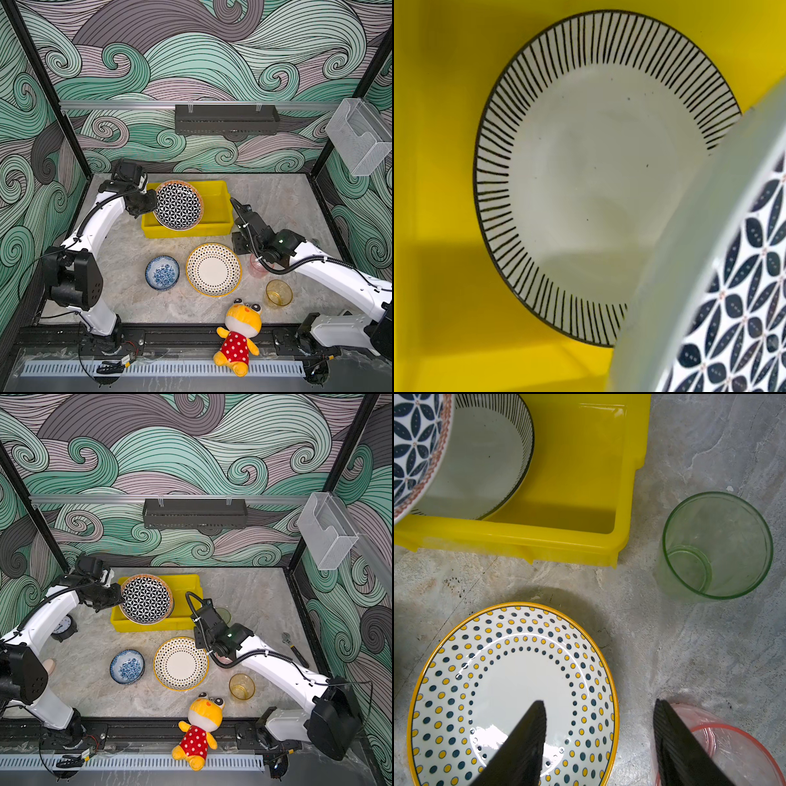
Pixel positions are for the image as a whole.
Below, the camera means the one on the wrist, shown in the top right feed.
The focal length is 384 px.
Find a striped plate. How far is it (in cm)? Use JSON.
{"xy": [589, 179], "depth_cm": 26.9}
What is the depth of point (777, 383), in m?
0.182
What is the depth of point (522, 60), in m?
0.218
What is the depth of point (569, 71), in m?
0.249
